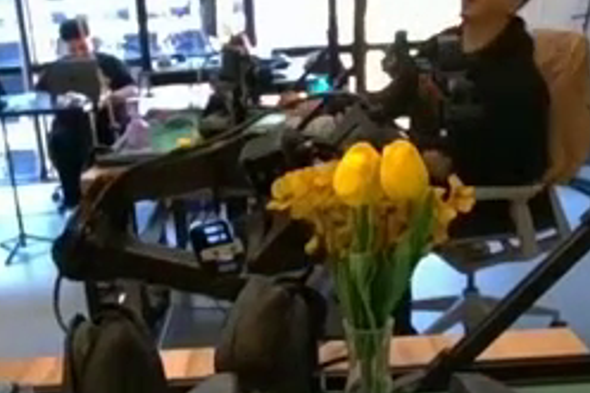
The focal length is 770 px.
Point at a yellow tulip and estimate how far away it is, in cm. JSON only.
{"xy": [405, 177], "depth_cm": 62.0}
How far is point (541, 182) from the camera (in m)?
2.365
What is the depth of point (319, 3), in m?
4.313
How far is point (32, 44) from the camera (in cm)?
431.9
